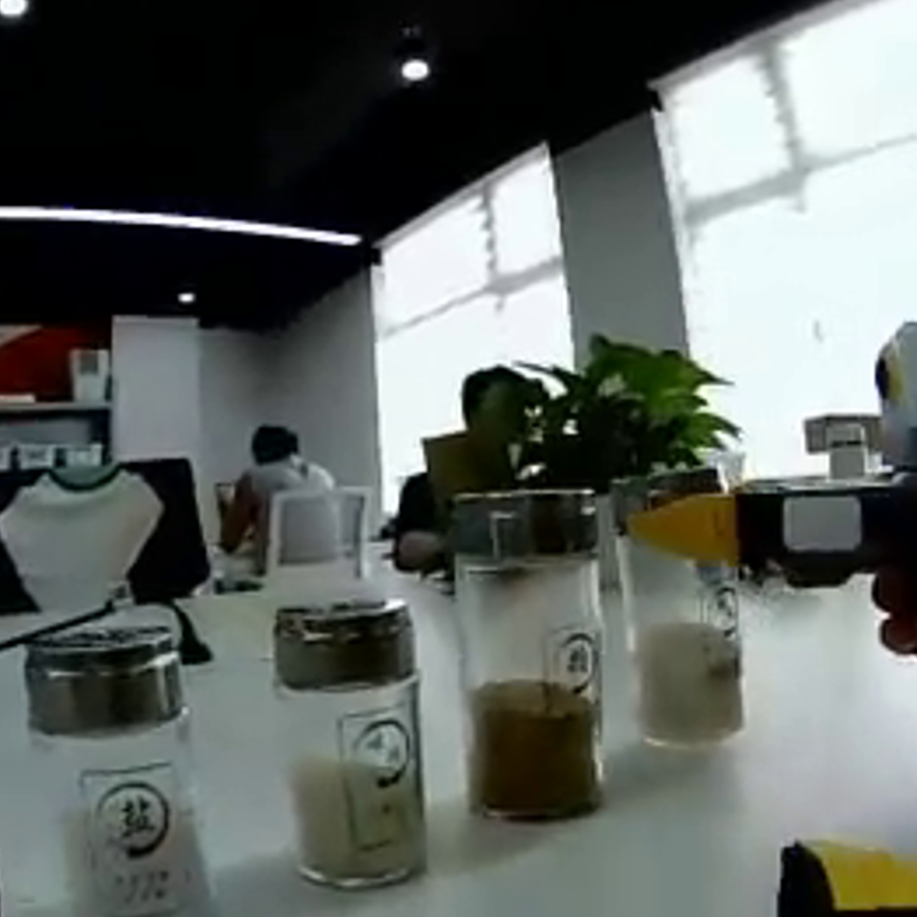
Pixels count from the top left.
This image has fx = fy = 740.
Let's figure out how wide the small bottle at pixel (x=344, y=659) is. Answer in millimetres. About 38 mm.
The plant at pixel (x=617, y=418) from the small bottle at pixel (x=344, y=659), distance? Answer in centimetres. About 84.0 cm.
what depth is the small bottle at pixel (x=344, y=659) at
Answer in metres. About 0.214 m.
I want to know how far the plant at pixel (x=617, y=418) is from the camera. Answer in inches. About 38.0 in.
